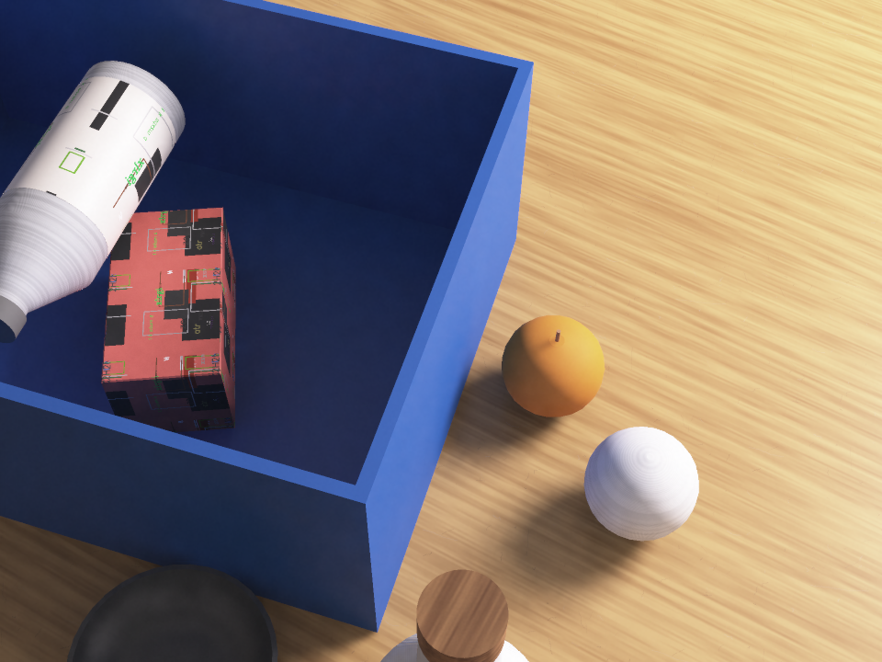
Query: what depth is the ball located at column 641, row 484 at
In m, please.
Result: 0.690 m.
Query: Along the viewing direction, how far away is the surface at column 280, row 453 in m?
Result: 0.765 m.
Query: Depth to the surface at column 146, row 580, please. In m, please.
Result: 0.698 m.
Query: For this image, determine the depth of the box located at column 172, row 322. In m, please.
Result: 0.739 m.
